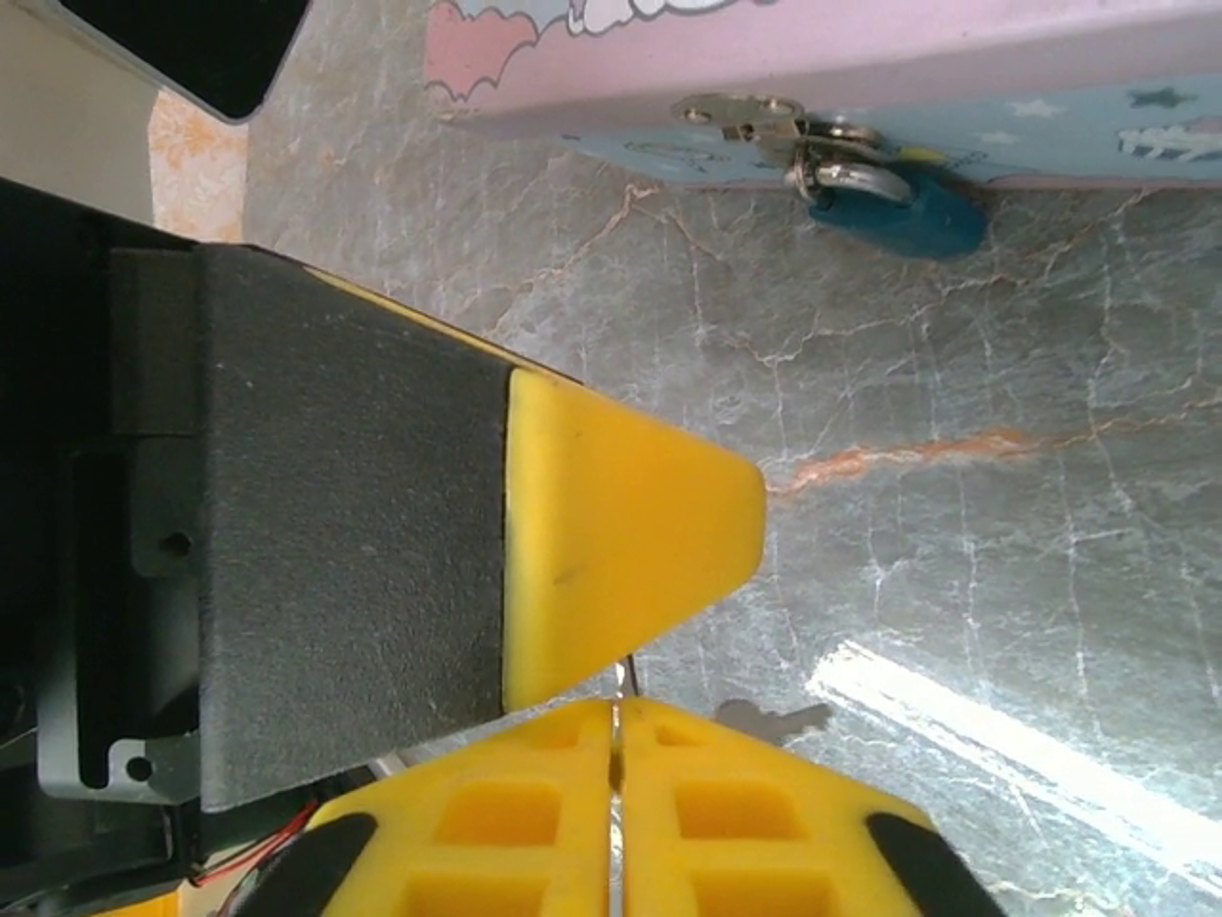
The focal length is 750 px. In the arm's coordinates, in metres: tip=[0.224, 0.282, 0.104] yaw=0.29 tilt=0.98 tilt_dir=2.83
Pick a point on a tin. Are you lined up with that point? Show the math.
Tin: pixel (955, 67)
Spot straight below the gripper: (961, 638)
Error right in the image: about 0.035 m
Error up in the image: about 0.076 m
Image right, in the arm's axes = (cos(yaw), sin(yaw)) = (cos(0.29), sin(0.29)) = (0.958, 0.286)
Image up, in the arm's axes = (-sin(yaw), cos(yaw)) = (-0.286, 0.958)
Move = error right * image right + error up * image up = 0.035 * (0.958, 0.286) + 0.076 * (-0.286, 0.958) = (0.012, 0.083) m
New position = tip + move = (0.224, 0.282) + (0.012, 0.083) = (0.236, 0.365) m
Length of the move = sqrt(0.012^2 + 0.083^2) = 0.084 m
Lined up (within 0.02 m)? 0.084 >= 0.02, so no
